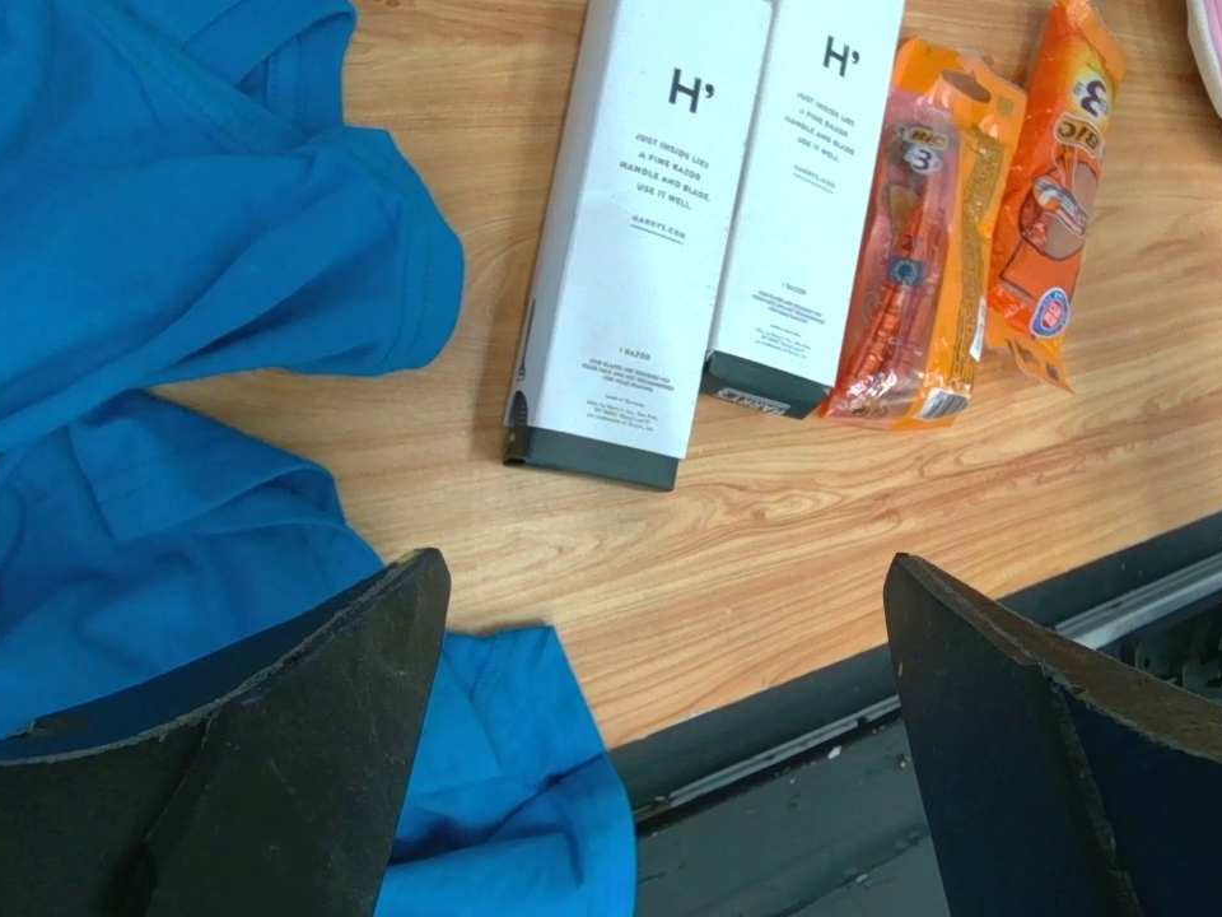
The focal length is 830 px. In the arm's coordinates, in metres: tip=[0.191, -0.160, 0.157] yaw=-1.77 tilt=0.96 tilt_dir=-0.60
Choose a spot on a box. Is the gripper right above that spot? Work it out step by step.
Box: pixel (825, 80)
Where the gripper would land: (456, 511)
Error right in the image: about 0.125 m
Error up in the image: about 0.157 m
Image right, in the arm's axes = (cos(yaw), sin(yaw)) = (cos(-1.77), sin(-1.77)) = (-0.198, -0.980)
Image up, in the arm's axes = (-sin(yaw), cos(yaw)) = (0.980, -0.198)
Move = error right * image right + error up * image up = 0.125 * (-0.198, -0.980) + 0.157 * (0.980, -0.198) = (0.129, -0.154) m
New position = tip + move = (0.191, -0.160) + (0.129, -0.154) = (0.320, -0.314) m
Distance to move = sqrt(0.129^2 + (-0.154)^2) = 0.201 m
Lined up (within 0.02 m)? 0.201 >= 0.02, so no
